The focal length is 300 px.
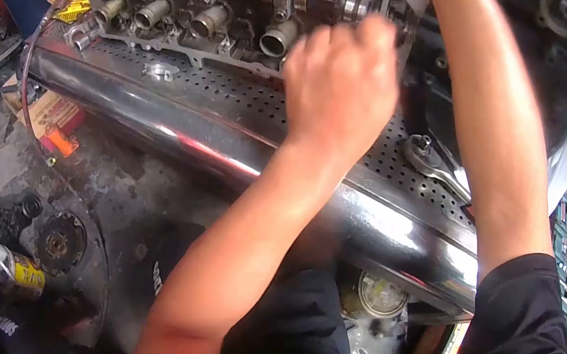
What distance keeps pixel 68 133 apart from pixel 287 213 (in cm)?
119.4

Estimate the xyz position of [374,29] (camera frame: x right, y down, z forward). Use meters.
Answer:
(0.070, -0.108, 0.193)

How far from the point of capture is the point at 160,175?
99.8 cm

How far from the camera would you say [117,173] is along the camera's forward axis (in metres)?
0.966

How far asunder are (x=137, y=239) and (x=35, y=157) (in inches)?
26.44

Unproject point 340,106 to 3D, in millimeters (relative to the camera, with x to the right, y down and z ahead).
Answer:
(41, -49, 204)

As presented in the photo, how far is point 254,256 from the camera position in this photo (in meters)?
0.242

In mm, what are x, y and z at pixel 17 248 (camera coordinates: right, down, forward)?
(-974, 264, 748)

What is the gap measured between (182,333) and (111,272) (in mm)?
744

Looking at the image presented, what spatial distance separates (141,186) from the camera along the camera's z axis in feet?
3.180

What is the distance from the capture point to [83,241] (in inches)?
31.86

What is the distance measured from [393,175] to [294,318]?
0.357m

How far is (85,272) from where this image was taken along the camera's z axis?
774 millimetres

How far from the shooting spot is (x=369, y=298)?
702 millimetres

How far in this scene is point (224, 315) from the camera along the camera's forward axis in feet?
0.818

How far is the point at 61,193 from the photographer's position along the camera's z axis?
0.898 meters
